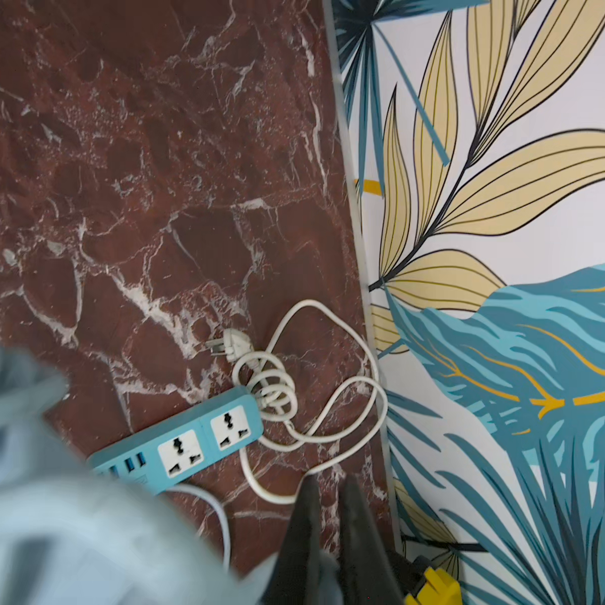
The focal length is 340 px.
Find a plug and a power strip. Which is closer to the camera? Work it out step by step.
Plug: pixel (232, 345), depth ≈ 37.4 cm
Power strip: pixel (162, 455), depth ≈ 32.2 cm
Compare the depths: 32.2 < 37.4
Closer to the camera: power strip
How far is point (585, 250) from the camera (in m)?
0.34
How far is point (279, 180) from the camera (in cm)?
44.4
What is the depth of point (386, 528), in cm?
58.1
